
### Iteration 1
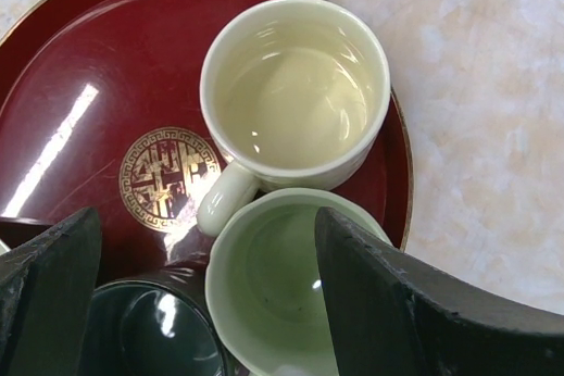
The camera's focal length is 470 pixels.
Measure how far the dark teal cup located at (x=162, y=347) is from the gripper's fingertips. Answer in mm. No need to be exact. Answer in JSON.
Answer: {"value_mm": 178}
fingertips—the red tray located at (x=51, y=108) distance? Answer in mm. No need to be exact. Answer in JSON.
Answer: {"value_mm": 232}
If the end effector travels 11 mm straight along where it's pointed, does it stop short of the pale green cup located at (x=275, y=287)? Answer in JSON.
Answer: {"value": true}

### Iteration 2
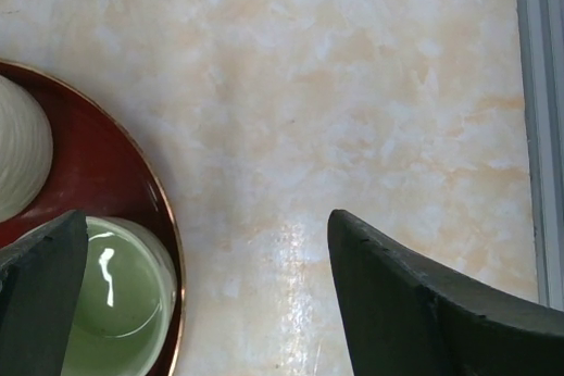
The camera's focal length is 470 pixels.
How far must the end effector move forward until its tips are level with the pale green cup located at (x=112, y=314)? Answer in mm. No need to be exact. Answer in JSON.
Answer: {"value_mm": 35}
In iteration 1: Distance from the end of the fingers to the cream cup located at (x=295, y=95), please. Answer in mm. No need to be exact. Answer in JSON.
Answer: {"value_mm": 177}

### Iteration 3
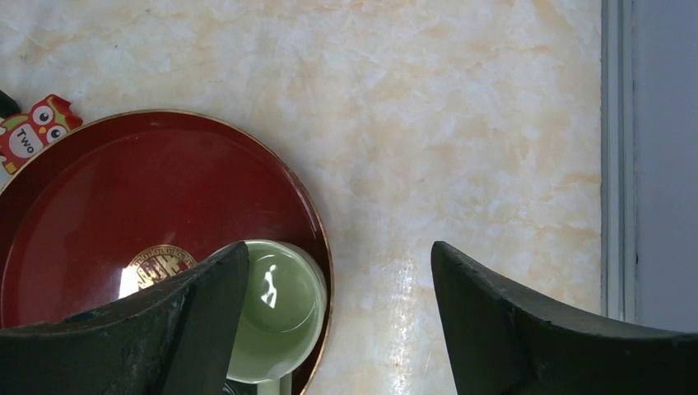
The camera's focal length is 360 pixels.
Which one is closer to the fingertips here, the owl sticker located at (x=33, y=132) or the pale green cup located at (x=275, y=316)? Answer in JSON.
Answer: {"value": "pale green cup"}
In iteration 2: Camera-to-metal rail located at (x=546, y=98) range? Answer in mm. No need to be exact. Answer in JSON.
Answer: {"value_mm": 331}
